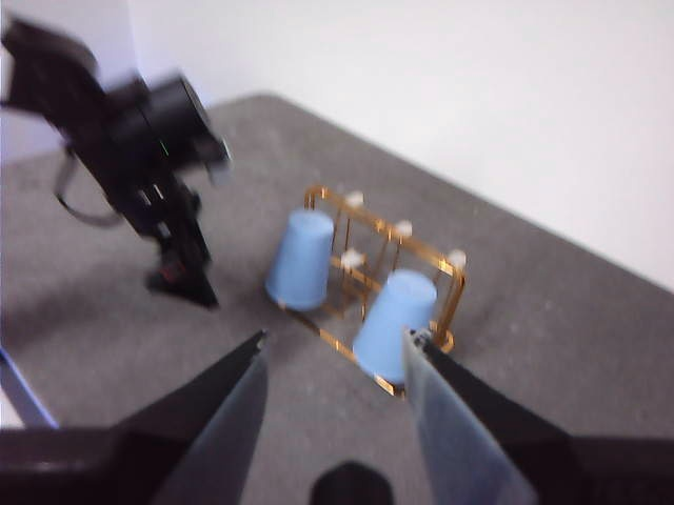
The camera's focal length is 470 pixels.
Seen from the camera, the rack at (380, 254) lies at a depth of 30.0 inches.
Checking the point at (108, 129) against the point at (559, 164), the farther from the camera turns out to be the point at (559, 164).
Of the pair the point at (74, 290) and the point at (204, 443), the one farther out is the point at (74, 290).
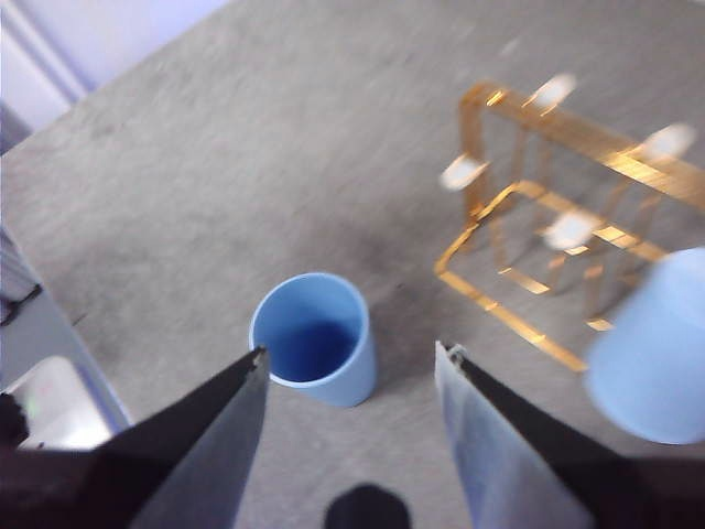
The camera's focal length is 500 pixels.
Seen from the camera, the point at (303, 376) lies at a depth of 15.7 inches.
Checking the point at (524, 468) against the point at (345, 454), the farther from the camera turns out to be the point at (345, 454).
Of the pair the point at (351, 176) and the point at (473, 175), the one farther out is the point at (351, 176).
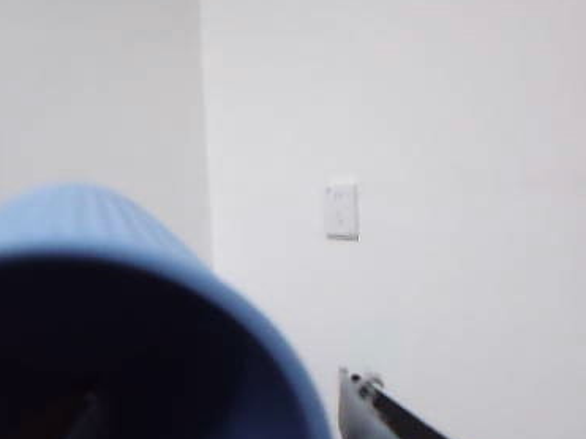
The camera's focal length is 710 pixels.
Seen from the camera, the blue cup at (114, 354) lies at a depth of 6.7 inches.
Checking the point at (480, 228) against the point at (351, 142), the farther from the camera turns out to be the point at (351, 142).
Of the pair the point at (499, 283) and the point at (229, 30), the one farther out is the point at (229, 30).
